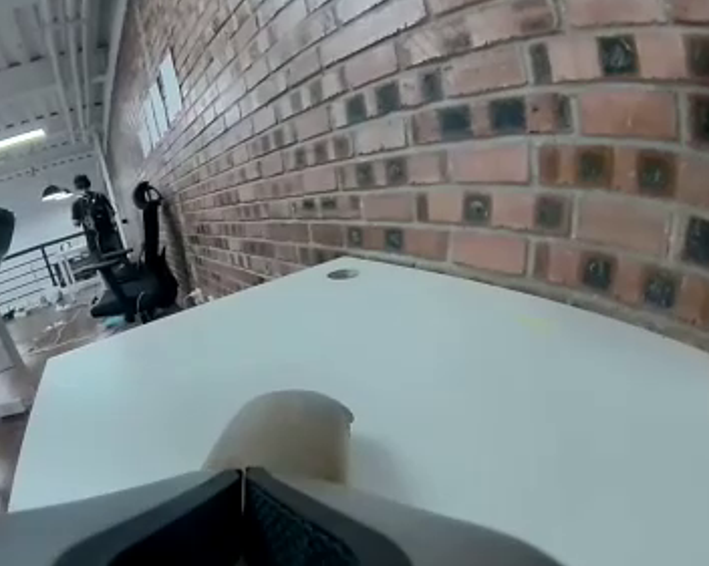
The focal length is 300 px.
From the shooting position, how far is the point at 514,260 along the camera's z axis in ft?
1.429

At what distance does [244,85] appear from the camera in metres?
0.745

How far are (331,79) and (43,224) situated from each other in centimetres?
407.5

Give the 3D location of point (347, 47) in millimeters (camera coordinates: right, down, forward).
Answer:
(15, -422, 503)

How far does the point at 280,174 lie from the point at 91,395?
680 mm

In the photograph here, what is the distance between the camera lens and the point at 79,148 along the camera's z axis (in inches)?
104.65

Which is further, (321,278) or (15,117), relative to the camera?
(15,117)

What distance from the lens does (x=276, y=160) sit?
75.4 cm

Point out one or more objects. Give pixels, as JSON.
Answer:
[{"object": "brick wall", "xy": [502, 33]}]

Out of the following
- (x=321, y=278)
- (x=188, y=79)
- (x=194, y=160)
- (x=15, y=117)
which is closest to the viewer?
(x=321, y=278)

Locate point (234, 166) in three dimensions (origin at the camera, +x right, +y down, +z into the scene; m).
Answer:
(-0.366, -0.393, 0.919)

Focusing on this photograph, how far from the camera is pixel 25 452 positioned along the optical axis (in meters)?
0.136

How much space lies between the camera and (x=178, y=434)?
0.194m

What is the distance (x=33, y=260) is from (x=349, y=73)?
4.034 meters

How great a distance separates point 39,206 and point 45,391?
13.606ft

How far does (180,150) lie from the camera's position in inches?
49.10

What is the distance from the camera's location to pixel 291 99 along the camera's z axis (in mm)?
646

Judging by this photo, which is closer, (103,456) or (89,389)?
(103,456)
